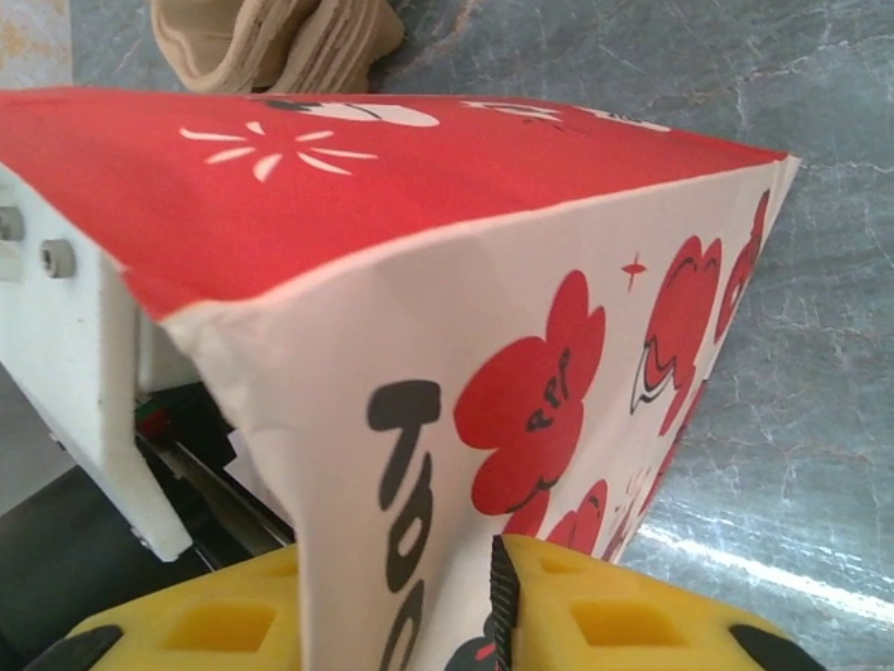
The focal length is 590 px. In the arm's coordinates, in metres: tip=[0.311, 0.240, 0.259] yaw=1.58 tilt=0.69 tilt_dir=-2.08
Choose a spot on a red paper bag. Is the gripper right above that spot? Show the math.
Red paper bag: pixel (534, 285)
Where the gripper would land: (705, 359)
Offset right in the picture ≈ 0.015 m (measured parallel to the ground, though from here the point appears left of the landing spot)
Offset up in the picture ≈ 0.044 m
Picture right, in the arm's axes = (cos(yaw), sin(yaw)) = (cos(1.58), sin(1.58)) = (-0.009, 1.000)
Picture up, in the arm's axes = (-sin(yaw), cos(yaw)) = (-1.000, -0.009)
Move = offset right · picture right + offset up · picture up = 0.015 · (-0.009, 1.000) + 0.044 · (-1.000, -0.009) = (-0.044, 0.015) m
New position = tip + move = (0.311, 0.240) + (-0.044, 0.015) = (0.267, 0.255) m
Distance to move = √((-0.044)² + 0.015²) = 0.046 m
Lined up (within 0.02 m)? 0.046 ≥ 0.02, so no
